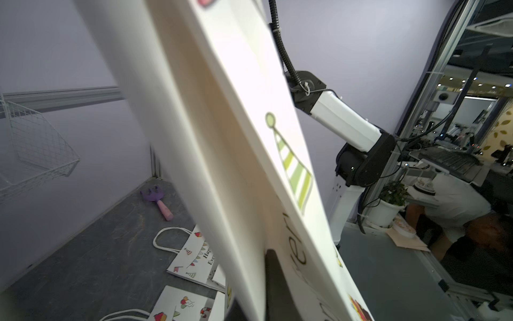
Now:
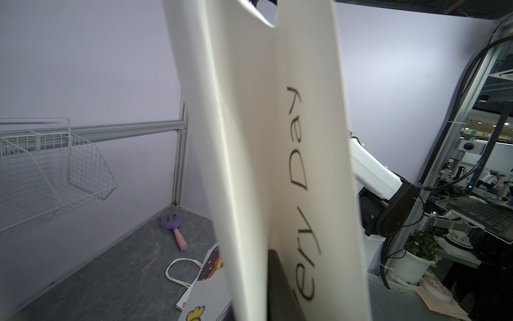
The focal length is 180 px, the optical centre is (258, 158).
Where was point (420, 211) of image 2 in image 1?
[394, 163]
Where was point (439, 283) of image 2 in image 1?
[405, 224]
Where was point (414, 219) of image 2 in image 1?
[389, 171]
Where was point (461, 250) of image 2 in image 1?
[425, 195]
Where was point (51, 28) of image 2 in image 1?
out of view
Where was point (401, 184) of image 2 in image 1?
[380, 135]
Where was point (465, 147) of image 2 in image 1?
[440, 97]
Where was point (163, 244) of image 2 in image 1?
[147, 216]
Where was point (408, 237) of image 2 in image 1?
[383, 187]
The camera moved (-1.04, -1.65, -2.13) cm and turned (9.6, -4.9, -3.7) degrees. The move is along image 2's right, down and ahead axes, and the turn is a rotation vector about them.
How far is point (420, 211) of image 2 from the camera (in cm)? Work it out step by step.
In image 1: (394, 163)
Lens distortion: small
Corrected for the turn = (394, 163) rotated by (-9.6, 4.9, 3.7) degrees = (422, 205)
Shift in y = 205 - 211 = -6 px, too small to triangulate
Depth by eye ≈ 66.5 cm
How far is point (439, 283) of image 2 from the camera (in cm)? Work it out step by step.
In image 1: (405, 224)
Lens distortion: small, but non-square pixels can throw off triangulation
Depth by eye ≈ 77.4 cm
